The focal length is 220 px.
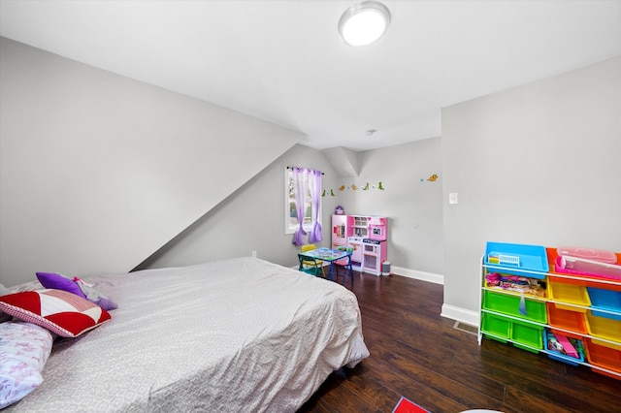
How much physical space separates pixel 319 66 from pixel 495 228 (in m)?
2.35

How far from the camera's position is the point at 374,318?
2482mm

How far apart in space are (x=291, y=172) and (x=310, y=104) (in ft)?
5.23

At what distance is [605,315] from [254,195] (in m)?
3.66

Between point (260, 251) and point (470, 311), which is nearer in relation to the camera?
point (470, 311)

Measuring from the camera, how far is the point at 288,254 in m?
3.92

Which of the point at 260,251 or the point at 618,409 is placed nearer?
the point at 618,409

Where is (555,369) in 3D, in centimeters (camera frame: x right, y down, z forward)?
(189, 126, 168)

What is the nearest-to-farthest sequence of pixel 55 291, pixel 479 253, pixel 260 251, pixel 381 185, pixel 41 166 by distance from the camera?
1. pixel 55 291
2. pixel 41 166
3. pixel 479 253
4. pixel 260 251
5. pixel 381 185

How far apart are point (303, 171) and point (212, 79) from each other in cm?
226

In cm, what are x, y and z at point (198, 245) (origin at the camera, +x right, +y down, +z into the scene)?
(-142, 50, 277)

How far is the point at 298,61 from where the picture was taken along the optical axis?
1749mm

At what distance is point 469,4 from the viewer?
4.16 ft

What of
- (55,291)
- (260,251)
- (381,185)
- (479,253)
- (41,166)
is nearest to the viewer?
(55,291)

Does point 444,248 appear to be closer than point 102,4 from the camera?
No

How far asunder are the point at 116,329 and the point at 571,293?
3226mm

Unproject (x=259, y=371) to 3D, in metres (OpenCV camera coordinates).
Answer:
(-0.26, 0.85, 1.12)

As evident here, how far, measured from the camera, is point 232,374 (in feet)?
3.36

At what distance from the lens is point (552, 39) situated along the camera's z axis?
1.54m

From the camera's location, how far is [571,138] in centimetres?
191

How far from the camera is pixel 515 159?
7.07ft

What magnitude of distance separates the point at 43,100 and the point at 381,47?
2547mm

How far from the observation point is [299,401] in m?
1.27
